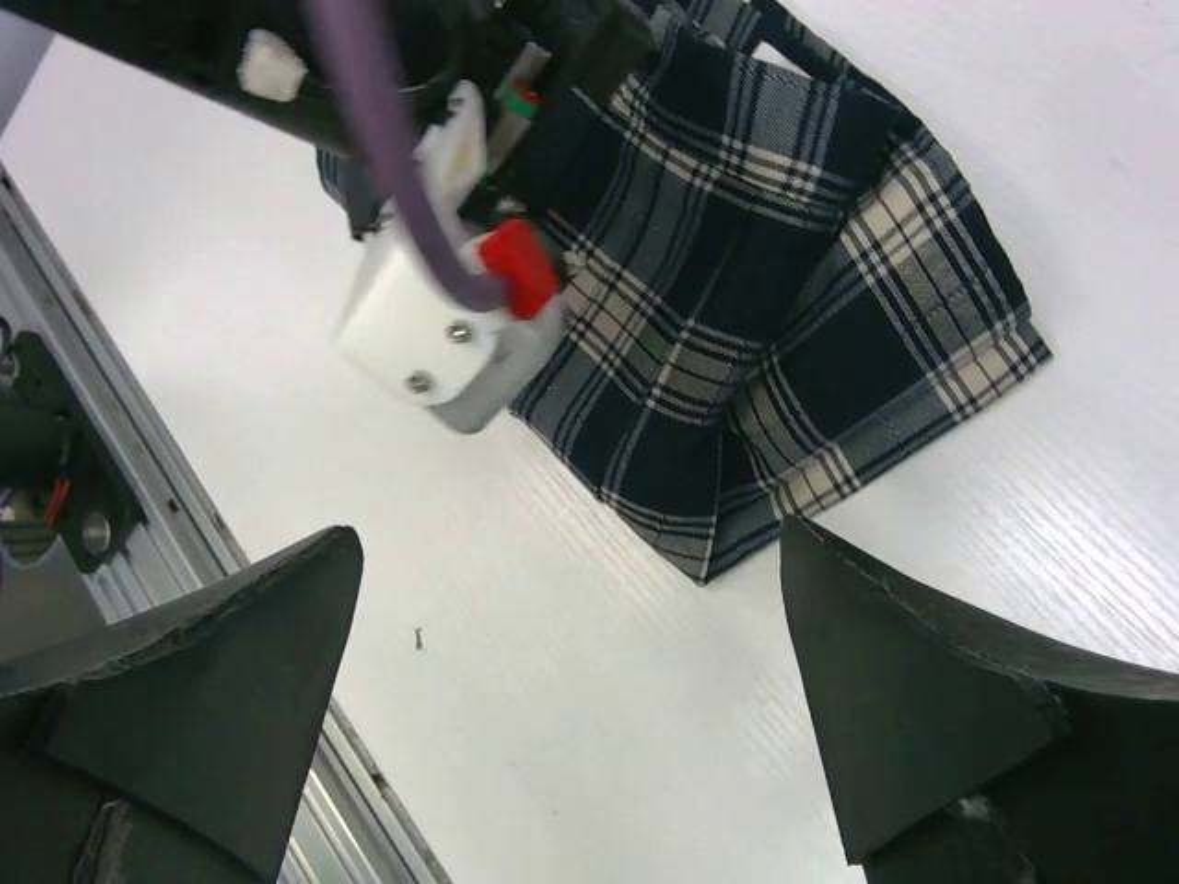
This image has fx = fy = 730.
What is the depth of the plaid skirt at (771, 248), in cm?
28.3
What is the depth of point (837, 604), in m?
0.11
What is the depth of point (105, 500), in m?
0.51
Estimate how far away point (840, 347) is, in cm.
28.0
